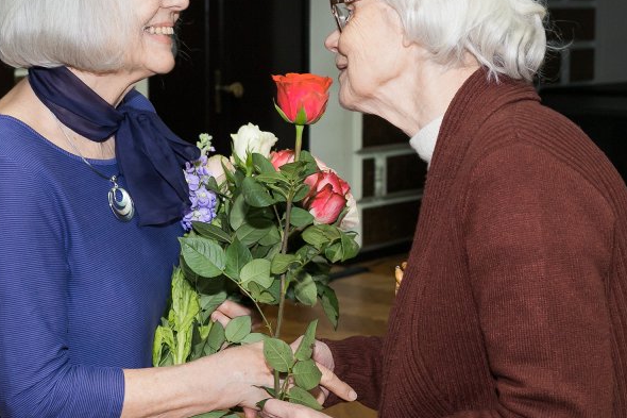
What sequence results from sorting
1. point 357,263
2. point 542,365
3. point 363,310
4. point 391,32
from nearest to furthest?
point 542,365 → point 391,32 → point 363,310 → point 357,263

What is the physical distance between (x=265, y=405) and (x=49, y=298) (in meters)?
0.35

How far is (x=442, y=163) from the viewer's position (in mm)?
1549

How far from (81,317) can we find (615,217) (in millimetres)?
769

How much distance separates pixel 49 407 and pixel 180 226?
1.35 feet

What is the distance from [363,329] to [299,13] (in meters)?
2.24

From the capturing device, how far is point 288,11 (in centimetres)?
696

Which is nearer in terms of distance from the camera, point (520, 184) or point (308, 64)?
point (520, 184)

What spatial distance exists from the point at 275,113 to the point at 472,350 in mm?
5430

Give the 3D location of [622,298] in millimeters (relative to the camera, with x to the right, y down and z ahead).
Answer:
(399, 115, 1496)

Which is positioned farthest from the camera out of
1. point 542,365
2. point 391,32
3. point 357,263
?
point 357,263

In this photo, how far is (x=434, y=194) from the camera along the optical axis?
1549mm

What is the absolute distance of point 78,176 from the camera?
1.70 metres

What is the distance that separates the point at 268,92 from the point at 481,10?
5.40 m

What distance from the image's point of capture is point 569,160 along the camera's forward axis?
1.46 m

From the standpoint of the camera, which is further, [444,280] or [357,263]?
[357,263]

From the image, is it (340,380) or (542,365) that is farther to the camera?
(340,380)

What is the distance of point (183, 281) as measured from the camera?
174cm

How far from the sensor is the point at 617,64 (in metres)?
9.60

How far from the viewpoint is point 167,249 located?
183cm

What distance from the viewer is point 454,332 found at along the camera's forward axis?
1.52m

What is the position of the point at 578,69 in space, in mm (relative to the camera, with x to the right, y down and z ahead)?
(2186, -1152, 9443)

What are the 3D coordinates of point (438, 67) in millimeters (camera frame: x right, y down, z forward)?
(179, -203, 1630)
